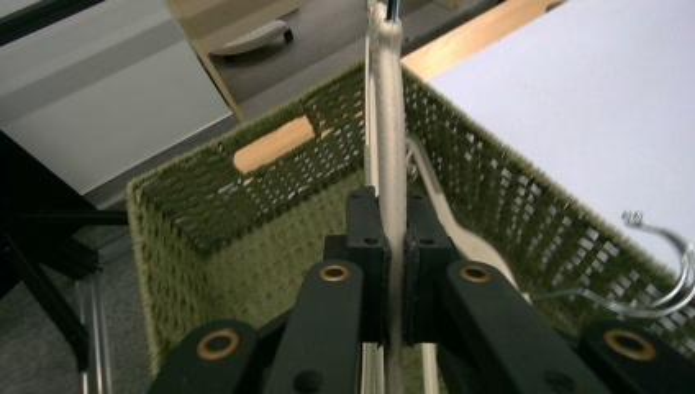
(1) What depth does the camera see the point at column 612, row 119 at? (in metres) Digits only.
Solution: 0.38
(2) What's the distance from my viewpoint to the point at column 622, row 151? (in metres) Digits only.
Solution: 0.35
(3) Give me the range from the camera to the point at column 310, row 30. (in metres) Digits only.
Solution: 1.87
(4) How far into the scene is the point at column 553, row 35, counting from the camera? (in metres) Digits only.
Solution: 0.48
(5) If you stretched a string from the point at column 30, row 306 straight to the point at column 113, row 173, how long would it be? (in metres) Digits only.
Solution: 0.52
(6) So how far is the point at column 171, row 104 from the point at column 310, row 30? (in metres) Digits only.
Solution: 0.90
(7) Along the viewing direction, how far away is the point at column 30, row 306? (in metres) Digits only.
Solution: 1.20
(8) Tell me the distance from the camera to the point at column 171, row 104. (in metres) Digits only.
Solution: 1.31
